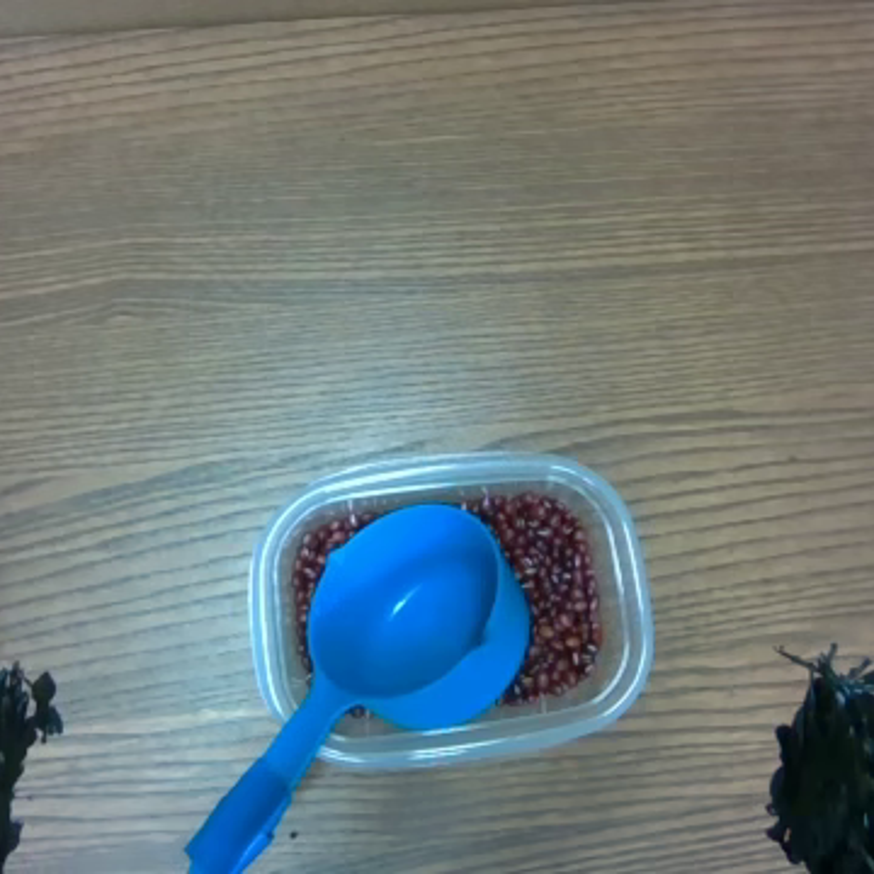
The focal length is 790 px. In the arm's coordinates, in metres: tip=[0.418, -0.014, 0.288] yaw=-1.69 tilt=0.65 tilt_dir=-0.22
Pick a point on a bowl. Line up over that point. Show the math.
Bowl: at (382, 486)
Where the gripper would land: (375, 643)
Error right in the picture ≈ 0.003 m
Error up in the picture ≈ 0.062 m
Picture right, in the arm's axes = (cos(yaw), sin(yaw)) = (cos(-1.69), sin(-1.69)) = (-0.119, -0.993)
Picture up, in the arm's axes = (-sin(yaw), cos(yaw)) = (0.993, -0.119)
Move = error right × picture right + error up × picture up = 0.003 × (-0.119, -0.993) + 0.062 × (0.993, -0.119) = (0.061, -0.010) m
Target = tip + move = (0.418, -0.014) + (0.061, -0.010) = (0.479, -0.024) m
Length of the move = √(0.061² + (-0.010)²) = 0.062 m
Lined up before the move (within 0.02 m)? 0.062 ≥ 0.02, so no
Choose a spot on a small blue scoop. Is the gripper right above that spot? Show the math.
Small blue scoop: at (418, 615)
Where the gripper would land: (375, 643)
Error right in the picture ≈ 0.016 m
Error up in the picture ≈ 0.010 m
Picture right, in the arm's axes = (cos(yaw), sin(yaw)) = (cos(-1.69), sin(-1.69)) = (-0.119, -0.993)
Picture up, in the arm's axes = (-sin(yaw), cos(yaw)) = (0.993, -0.119)
Move = error right × picture right + error up × picture up = 0.016 × (-0.119, -0.993) + 0.010 × (0.993, -0.119) = (0.008, -0.017) m
Target = tip + move = (0.418, -0.014) + (0.008, -0.017) = (0.426, -0.031) m
Length of the move = √(0.008² + (-0.017)²) = 0.019 m
Lined up (within 0.02 m)? 0.019 < 0.02, so yes
